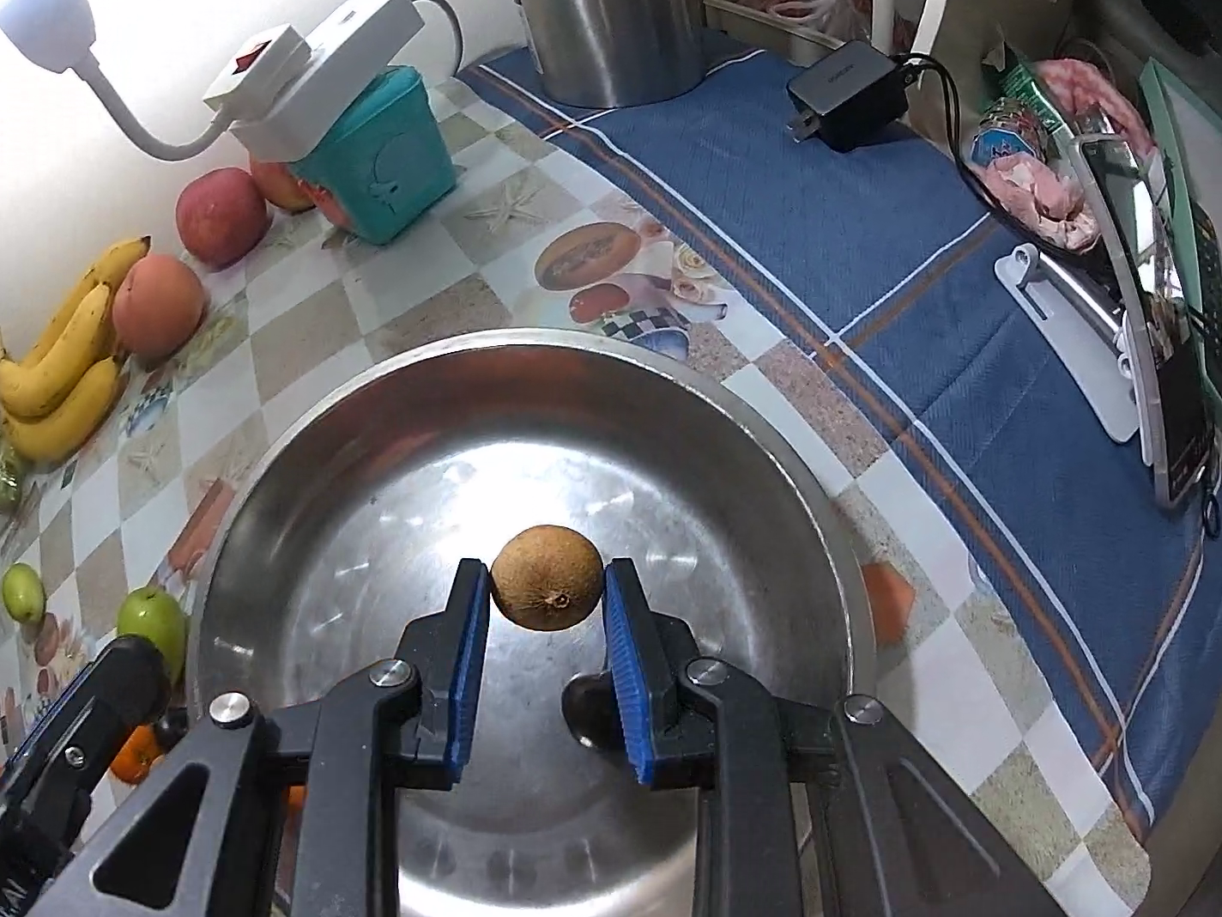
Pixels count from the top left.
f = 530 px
- i wonder if the brown round fruit at (x=549, y=571) is wider than 0.06 meters
(A) Yes (B) No
- B
- the depth at the brown round fruit at (x=549, y=571)?
(A) 0.113 meters (B) 0.025 meters (C) 0.012 meters (D) 0.053 meters
- A
